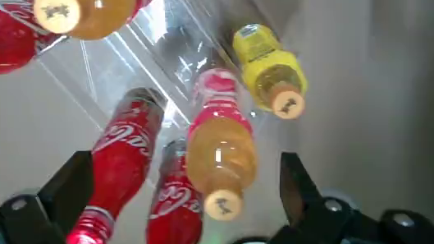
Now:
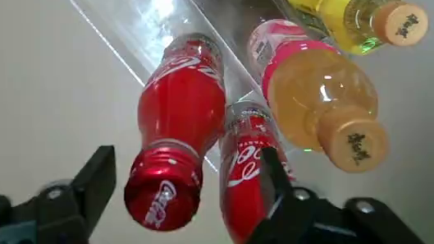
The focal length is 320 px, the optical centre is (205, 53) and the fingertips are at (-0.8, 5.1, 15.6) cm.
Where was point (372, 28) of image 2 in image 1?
[268, 101]
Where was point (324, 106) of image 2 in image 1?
[214, 170]
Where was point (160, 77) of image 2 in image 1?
[99, 148]
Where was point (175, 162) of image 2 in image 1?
[92, 226]
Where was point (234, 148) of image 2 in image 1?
[162, 184]
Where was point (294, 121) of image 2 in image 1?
[196, 176]
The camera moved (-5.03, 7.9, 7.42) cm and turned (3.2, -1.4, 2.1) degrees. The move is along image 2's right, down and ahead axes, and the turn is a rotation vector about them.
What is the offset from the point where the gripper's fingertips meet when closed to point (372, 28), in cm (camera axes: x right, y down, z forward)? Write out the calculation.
Same point in image 1: (268, 101)
Lens distortion: small
With the camera's turn undone = (268, 101) rotated by (-3.2, 1.4, -2.1) degrees = (279, 117)
Shift in x = 279 − 372 = -93 px
Pixels from centre = 279 − 205 = 74 px
Depth = (focal length × move right − pixels from centre × move ahead) / shift = (320 × (-5.03) − 74 × 7.42) / (-93) = (-1609.6 − 549.08) / (-93) = -2158.68 / (-93) = 23.2 cm
Right of the camera ≈ 12.3 cm
Down from the camera ≈ -1.9 cm
Offset = (right, down, depth) − fingertips = (12.3, -1.9, 23.2) − (-0.8, 5.1, 15.6) = (13.1, -7.0, 7.6) cm
Between the fingers? no
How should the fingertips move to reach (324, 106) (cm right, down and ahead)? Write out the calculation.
Same point in image 1: (214, 170)
Lens distortion: small
With the camera's turn undone = (214, 170) rotated by (-3.2, 1.4, -2.1) degrees = (227, 190)
Shift in x = 227 − 324 = -97 px
Pixels from centre = 227 − 205 = 22 px
Depth = (focal length × move right − pixels from centre × move ahead) / shift = (320 × (-5.03) − 22 × 7.42) / (-97) = (-1609.6 − 163.24) / (-97) = -1772.84 / (-97) = 18.3 cm
Right of the camera = (x − centre x) × depth / focal length = (324 − 205) × 18.3 / 320 = 6.8 cm
Down from the camera = (y − centre y) × depth / focal length = (106 − 53) × 18.3 / 320 = 3.0 cm
Offset = (right, down, depth) − fingertips = (6.8, 3.0, 18.3) − (-0.8, 5.1, 15.6) = (7.6, -2.1, 2.7) cm
Between the fingers? no
